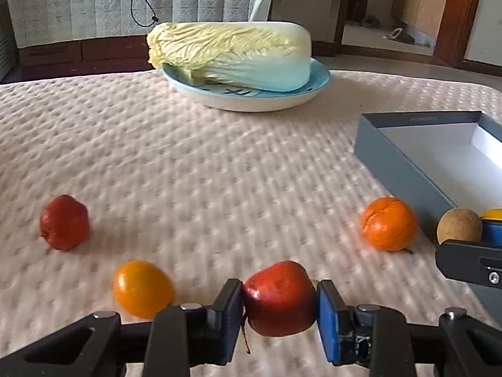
Identify the smaller object in real life: the red apple near (279, 298) or the napa cabbage near (232, 54). Answer: the red apple
If the gripper fingers can only open to 3 cm, is the mandarin near (388, 224) too wide to fit between them? Answer yes or no. Answer: yes
The mandarin near (388, 224) is where the napa cabbage near (232, 54) needs to go. Does it have to move closer to the camera or farther from the camera? Answer: closer
With the mandarin near (388, 224) as the reference, is the napa cabbage near (232, 54) to its left or right in the image? Answer: left
I need the mandarin near (388, 224) at the blue-rimmed plate near (250, 99). Do I move it left or right in the picture? Answer: left
Which direction on screen, down or up, brings the napa cabbage near (232, 54) to the red apple near (279, 298)? Answer: down
In camera depth, does carrying the napa cabbage near (232, 54) to the red apple near (279, 298) take it farther from the lens or closer to the lens? Answer: closer
If the red apple near (279, 298) were picked up and set down at the mandarin near (388, 224), which way would it have moved across the image: left or right? Answer: right
